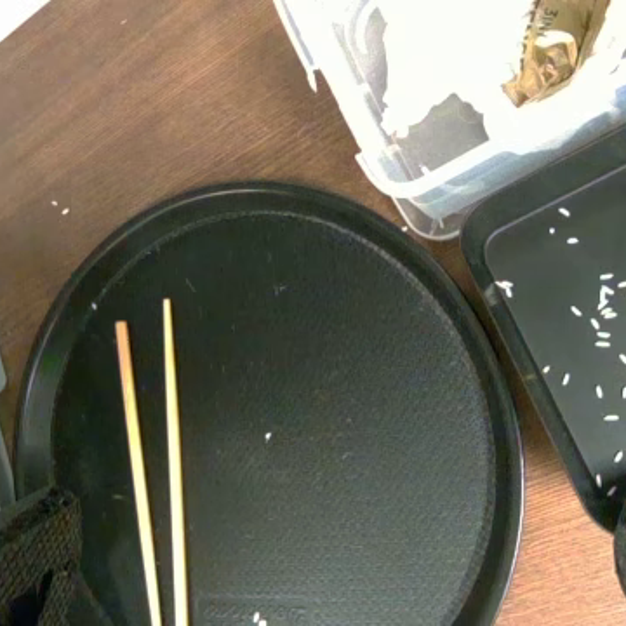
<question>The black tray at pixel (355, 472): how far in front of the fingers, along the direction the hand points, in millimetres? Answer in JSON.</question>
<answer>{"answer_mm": 207}</answer>
